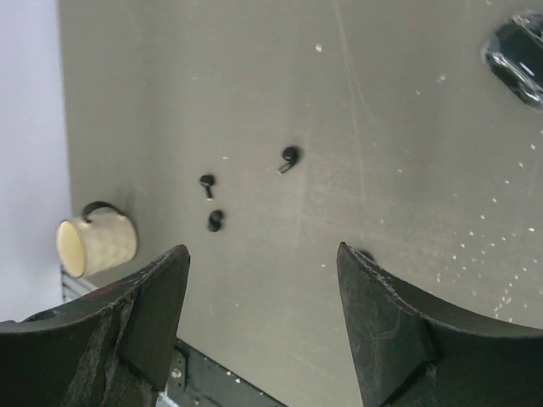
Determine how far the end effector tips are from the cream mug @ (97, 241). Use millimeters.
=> 408 millimeters
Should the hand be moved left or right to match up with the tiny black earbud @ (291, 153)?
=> right
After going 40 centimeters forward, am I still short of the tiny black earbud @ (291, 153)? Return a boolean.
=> false
